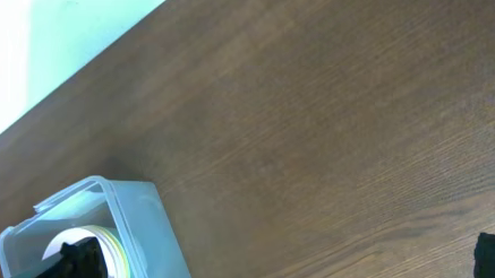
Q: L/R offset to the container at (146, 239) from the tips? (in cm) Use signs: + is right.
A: -15.4
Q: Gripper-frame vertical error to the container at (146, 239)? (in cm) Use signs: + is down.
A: 22.0
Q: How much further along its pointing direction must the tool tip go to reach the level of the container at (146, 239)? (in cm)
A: 24.9
